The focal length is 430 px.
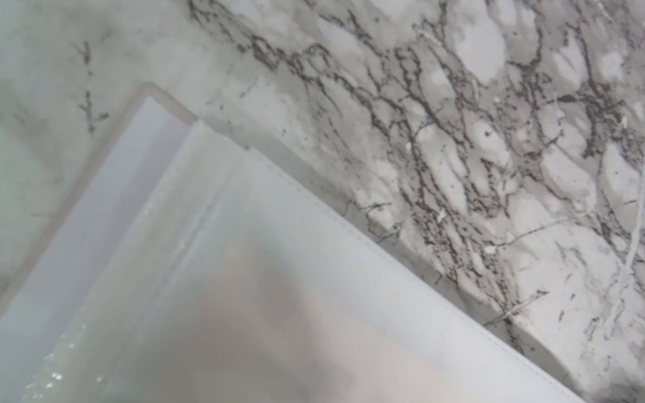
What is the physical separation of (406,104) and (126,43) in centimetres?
8.6

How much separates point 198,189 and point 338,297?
5.0cm

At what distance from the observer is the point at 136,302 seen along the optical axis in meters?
0.11

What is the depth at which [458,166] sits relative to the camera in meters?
0.15

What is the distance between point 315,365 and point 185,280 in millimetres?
44

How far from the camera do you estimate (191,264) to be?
0.11 metres

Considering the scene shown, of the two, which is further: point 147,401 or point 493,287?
point 493,287

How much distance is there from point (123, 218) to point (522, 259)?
0.455 feet

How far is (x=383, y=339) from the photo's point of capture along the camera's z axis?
13.1cm

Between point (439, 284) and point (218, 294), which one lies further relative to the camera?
point (439, 284)

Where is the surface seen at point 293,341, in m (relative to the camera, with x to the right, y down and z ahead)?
(-0.009, 0.038, 0.120)

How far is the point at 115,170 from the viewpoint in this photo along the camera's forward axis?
107 millimetres

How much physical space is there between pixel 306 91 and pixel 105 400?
0.10 m

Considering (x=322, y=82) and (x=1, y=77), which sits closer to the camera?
(x=1, y=77)

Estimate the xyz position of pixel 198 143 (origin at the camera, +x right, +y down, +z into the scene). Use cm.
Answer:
(-3.4, -1.4, 11.6)

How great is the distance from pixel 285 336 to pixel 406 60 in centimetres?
9.2

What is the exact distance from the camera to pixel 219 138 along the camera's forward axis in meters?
0.12

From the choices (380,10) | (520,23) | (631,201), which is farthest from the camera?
(631,201)

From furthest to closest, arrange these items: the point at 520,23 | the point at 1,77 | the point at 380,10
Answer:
the point at 520,23, the point at 380,10, the point at 1,77

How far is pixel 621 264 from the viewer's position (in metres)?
0.19

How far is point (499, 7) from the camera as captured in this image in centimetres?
16.6

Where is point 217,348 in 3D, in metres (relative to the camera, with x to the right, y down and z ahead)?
(-0.029, 0.039, 0.113)

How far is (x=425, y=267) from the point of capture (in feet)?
0.48
